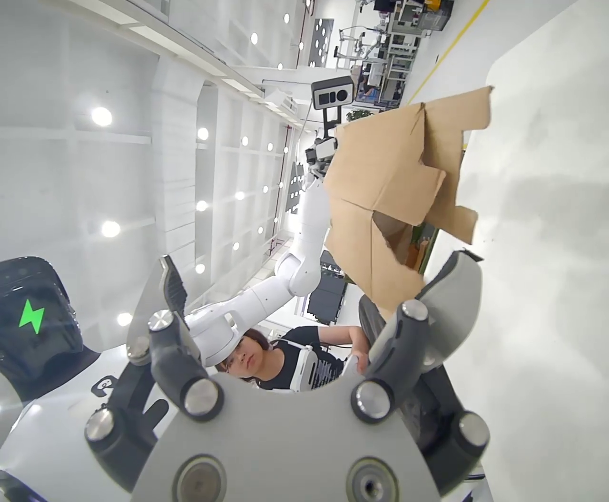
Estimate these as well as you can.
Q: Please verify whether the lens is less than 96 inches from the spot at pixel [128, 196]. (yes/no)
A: no
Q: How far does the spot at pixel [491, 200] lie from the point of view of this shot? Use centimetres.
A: around 37.2 centimetres
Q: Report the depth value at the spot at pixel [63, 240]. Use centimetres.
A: around 291.9 centimetres
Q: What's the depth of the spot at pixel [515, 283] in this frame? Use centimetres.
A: around 28.6 centimetres
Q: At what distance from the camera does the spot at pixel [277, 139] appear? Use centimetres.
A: around 610.9 centimetres
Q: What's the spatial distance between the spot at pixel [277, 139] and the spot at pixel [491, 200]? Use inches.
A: around 252.7 inches
